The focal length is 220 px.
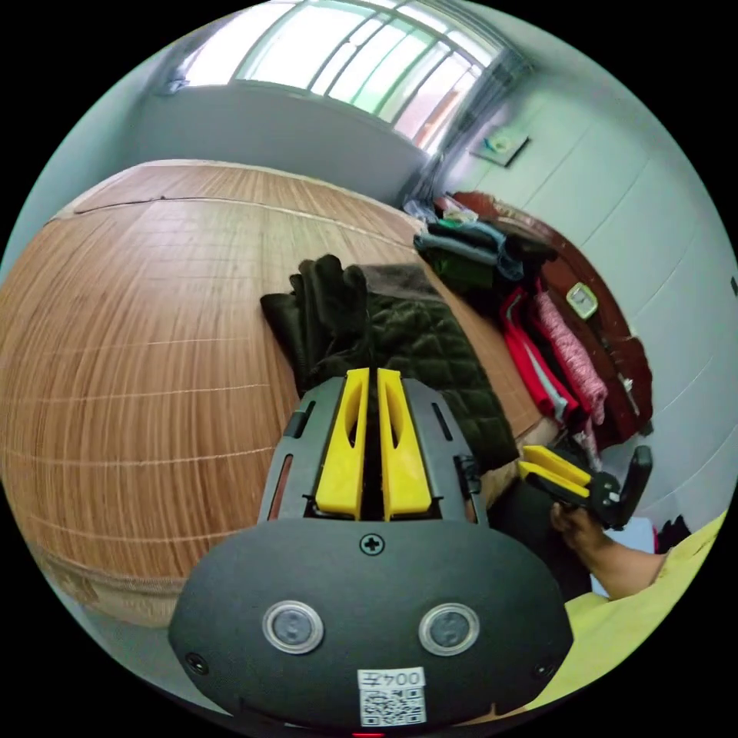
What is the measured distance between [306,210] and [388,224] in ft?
2.341

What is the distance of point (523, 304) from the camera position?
1.153m

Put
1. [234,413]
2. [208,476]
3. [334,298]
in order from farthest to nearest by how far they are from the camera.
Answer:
[334,298]
[234,413]
[208,476]

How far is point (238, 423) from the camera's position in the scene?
0.859ft

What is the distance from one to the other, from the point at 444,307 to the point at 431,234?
80.1cm

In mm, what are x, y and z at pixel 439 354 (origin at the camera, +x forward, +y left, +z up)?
(424, -137, 45)

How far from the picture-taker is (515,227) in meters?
1.077

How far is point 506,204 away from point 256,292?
2808 mm

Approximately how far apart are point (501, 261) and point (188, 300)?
141.7 cm

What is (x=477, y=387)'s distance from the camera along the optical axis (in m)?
0.420

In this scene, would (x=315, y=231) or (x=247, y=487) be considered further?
(x=315, y=231)

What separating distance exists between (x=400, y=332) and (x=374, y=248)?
678mm

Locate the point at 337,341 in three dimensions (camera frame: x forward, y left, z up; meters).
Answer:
(0.338, 0.053, 0.056)

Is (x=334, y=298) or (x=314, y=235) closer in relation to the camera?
(x=334, y=298)

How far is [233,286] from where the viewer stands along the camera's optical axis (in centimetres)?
38.6

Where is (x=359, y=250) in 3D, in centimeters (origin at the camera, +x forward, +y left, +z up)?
(79.0, 4.9, 51.1)

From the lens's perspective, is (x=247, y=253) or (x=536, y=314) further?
(x=536, y=314)

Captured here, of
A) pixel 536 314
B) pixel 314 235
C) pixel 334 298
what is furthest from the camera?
pixel 536 314

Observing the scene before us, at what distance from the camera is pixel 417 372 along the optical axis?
0.389 meters

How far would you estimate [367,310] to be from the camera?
0.421 metres

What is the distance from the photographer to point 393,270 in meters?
0.529

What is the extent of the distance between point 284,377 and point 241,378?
0.071 metres

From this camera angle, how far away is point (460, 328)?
1.605ft
